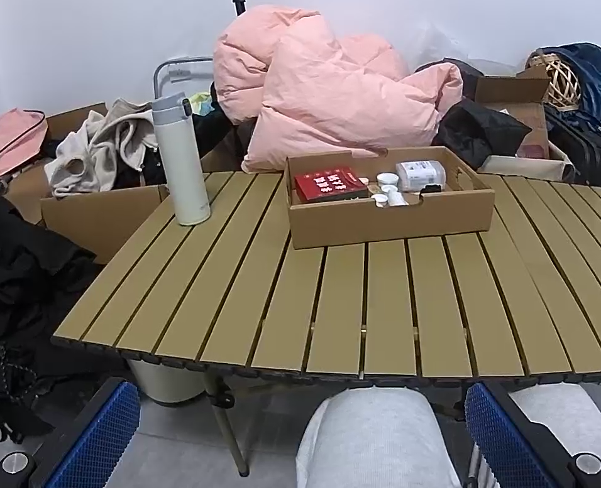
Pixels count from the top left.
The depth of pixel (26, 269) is 67 cm.
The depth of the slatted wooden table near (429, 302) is 44 cm.
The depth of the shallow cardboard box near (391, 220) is 54 cm.
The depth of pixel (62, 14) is 111 cm.
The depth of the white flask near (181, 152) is 59 cm.
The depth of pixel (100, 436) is 8 cm.
